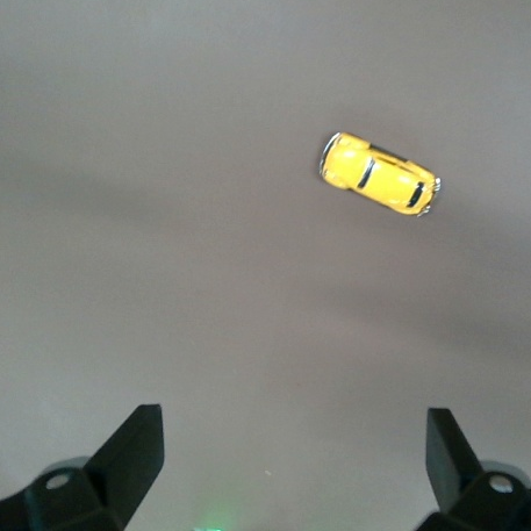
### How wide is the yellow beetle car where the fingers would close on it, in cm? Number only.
4.6

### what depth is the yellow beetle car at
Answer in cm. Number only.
40.1

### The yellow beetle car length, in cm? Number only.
11.1

